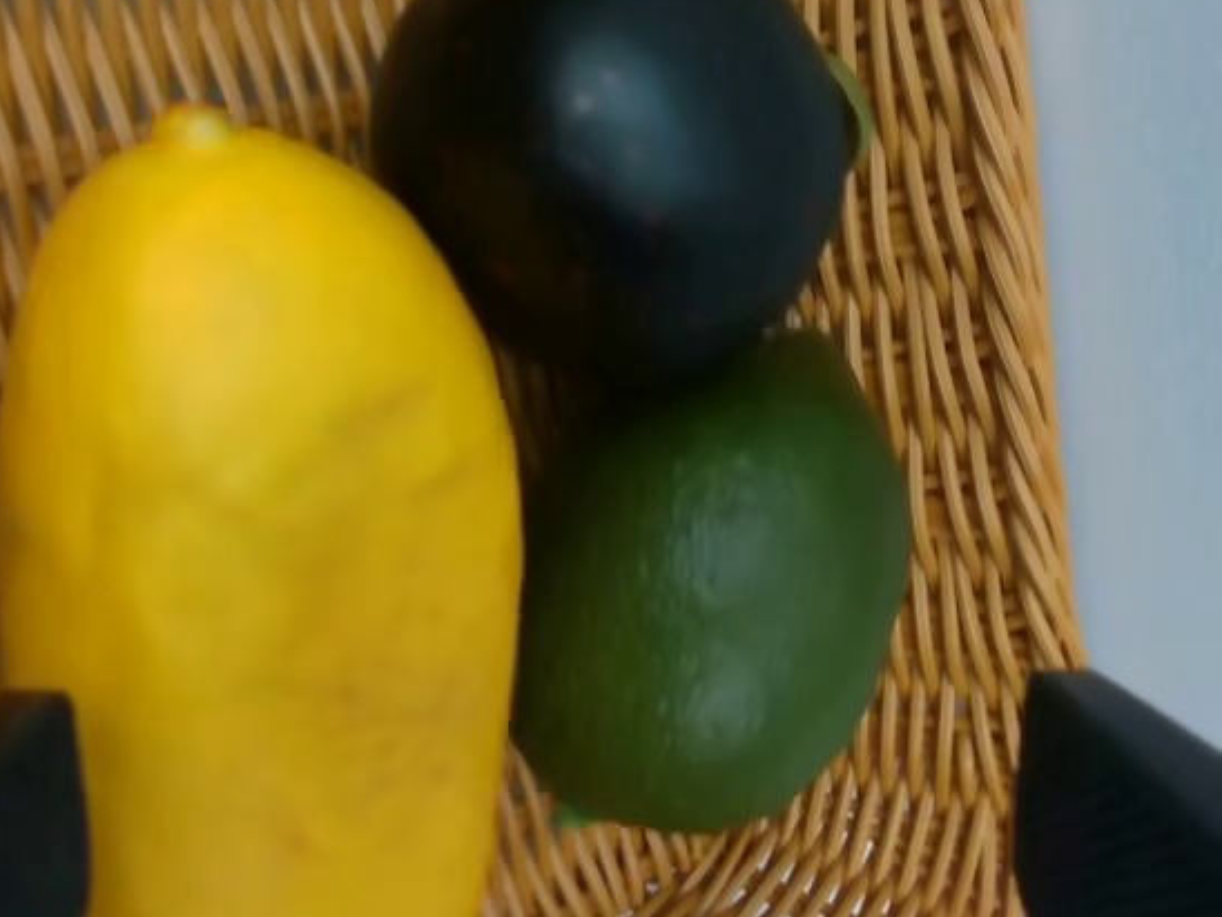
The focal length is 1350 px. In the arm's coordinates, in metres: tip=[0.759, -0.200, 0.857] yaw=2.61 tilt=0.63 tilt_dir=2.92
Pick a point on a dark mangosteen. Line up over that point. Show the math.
Dark mangosteen: pixel (609, 110)
Spot straight below the gripper: (380, 645)
Error right in the picture ≈ 0.029 m
Error up in the picture ≈ 0.055 m
Picture right, in the arm's axes = (cos(yaw), sin(yaw)) = (cos(2.61), sin(2.61)) = (-0.862, 0.507)
Picture up, in the arm's axes = (-sin(yaw), cos(yaw)) = (-0.507, -0.862)
Move = error right * picture right + error up * picture up = 0.029 * (-0.862, 0.507) + 0.055 * (-0.507, -0.862) = (-0.053, -0.033) m
Target = tip + move = (0.759, -0.200) + (-0.053, -0.033) = (0.706, -0.233) m
Length of the move = sqrt((-0.053)^2 + (-0.033)^2) = 0.062 m
Lined up before the move (within 0.02 m)? 0.062 >= 0.02, so no
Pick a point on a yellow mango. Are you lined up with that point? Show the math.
Yellow mango: pixel (253, 534)
Spot straight below the gripper: (380, 645)
Error right in the picture ≈ -0.014 m
Error up in the picture ≈ 0.015 m
Picture right, in the arm's axes = (cos(yaw), sin(yaw)) = (cos(2.61), sin(2.61)) = (-0.862, 0.507)
Picture up, in the arm's axes = (-sin(yaw), cos(yaw)) = (-0.507, -0.862)
Move = error right * picture right + error up * picture up = -0.014 * (-0.862, 0.507) + 0.015 * (-0.507, -0.862) = (0.004, -0.020) m
Target = tip + move = (0.759, -0.200) + (0.004, -0.020) = (0.763, -0.220) m
Length of the move = sqrt(0.004^2 + (-0.020)^2) = 0.02040 m
Lined up (within 0.02 m)? 0.02040 >= 0.02, so no
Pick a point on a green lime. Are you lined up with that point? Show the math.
Green lime: pixel (714, 578)
Spot straight below the gripper: (380, 645)
Error right in the picture ≈ 0.052 m
Error up in the picture ≈ -0.004 m
Picture right, in the arm's axes = (cos(yaw), sin(yaw)) = (cos(2.61), sin(2.61)) = (-0.862, 0.507)
Picture up, in the arm's axes = (-sin(yaw), cos(yaw)) = (-0.507, -0.862)
Move = error right * picture right + error up * picture up = 0.052 * (-0.862, 0.507) + (-0.004) * (-0.507, -0.862) = (-0.043, 0.030) m
Target = tip + move = (0.759, -0.200) + (-0.043, 0.030) = (0.716, -0.170) m
Length of the move = sqrt((-0.043)^2 + 0.030^2) = 0.052 m
Lined up (within 0.02 m)? 0.052 >= 0.02, so no
